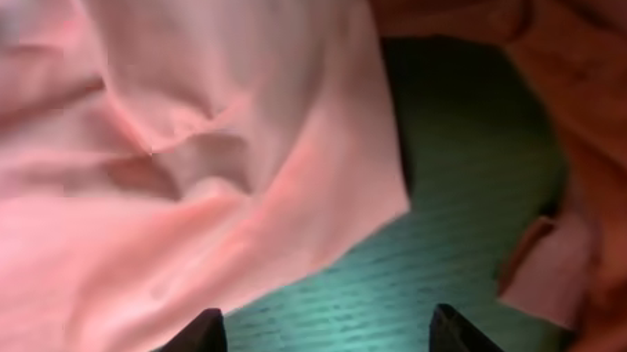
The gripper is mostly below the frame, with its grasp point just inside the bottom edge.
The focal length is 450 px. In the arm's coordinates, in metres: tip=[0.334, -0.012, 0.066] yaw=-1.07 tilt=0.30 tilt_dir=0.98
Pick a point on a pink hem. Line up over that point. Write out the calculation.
Pink hem: at (94, 152)
Where the gripper would land: (354, 238)
Error right in the picture ≈ -0.103 m
Error up in the picture ≈ 0.031 m
Picture right, in the arm's axes = (cos(yaw), sin(yaw)) = (cos(-1.07), sin(-1.07)) = (0.480, -0.877)
Picture up, in the arm's axes = (-sin(yaw), cos(yaw)) = (0.877, 0.480)
Move = error right × picture right + error up × picture up = -0.103 × (0.480, -0.877) + 0.031 × (0.877, 0.480) = (-0.022, 0.105) m
Goal = tip + move = (0.334, -0.012) + (-0.022, 0.105) = (0.312, 0.093) m
Distance to move = √((-0.022)² + 0.105²) = 0.107 m
Already lined up (within 0.02 m)? 0.107 ≥ 0.02, so no
